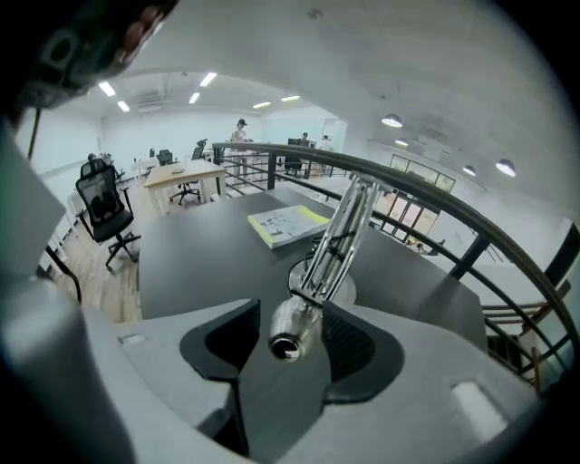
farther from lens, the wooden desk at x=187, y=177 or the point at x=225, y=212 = The wooden desk at x=187, y=177
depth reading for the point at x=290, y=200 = 72.1 centimetres
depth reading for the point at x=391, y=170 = 53.2 centimetres
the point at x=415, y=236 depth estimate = 54.2 centimetres
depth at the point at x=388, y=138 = 482.0 centimetres
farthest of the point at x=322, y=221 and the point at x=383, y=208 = The point at x=383, y=208
